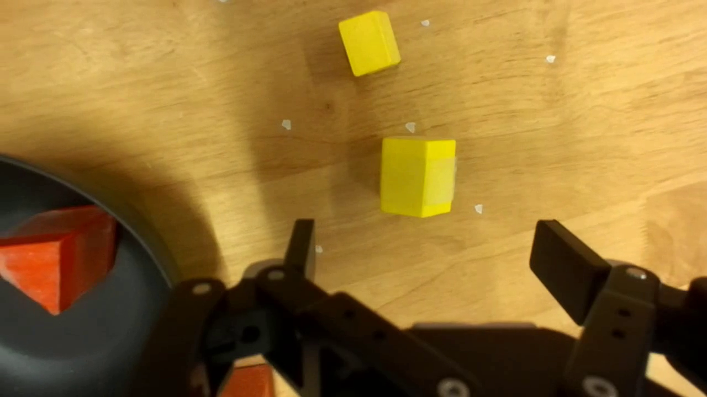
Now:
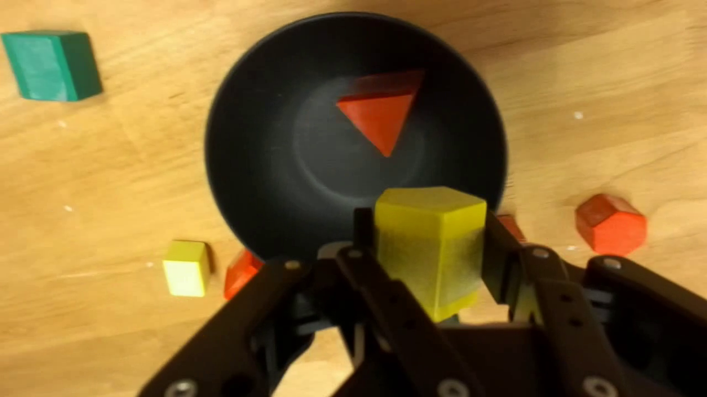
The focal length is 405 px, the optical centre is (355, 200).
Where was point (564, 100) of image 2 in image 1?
hidden
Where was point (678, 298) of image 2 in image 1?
on the gripper
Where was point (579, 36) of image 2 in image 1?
[300, 169]
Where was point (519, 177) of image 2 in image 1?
hidden
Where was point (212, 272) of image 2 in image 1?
out of view
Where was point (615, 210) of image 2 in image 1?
hidden
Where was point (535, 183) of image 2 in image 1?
hidden
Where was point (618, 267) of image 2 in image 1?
on the gripper
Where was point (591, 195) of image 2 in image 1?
hidden
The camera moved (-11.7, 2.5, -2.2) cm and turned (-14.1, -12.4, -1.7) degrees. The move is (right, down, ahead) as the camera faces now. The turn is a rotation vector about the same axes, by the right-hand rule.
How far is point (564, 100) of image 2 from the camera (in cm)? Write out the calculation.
Same point in image 1: hidden, so can't triangulate
Depth ≈ 26.7 cm
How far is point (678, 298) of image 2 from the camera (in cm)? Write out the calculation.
Same point in image 1: it moves with the camera, so can't triangulate
Depth ≈ 10.3 cm
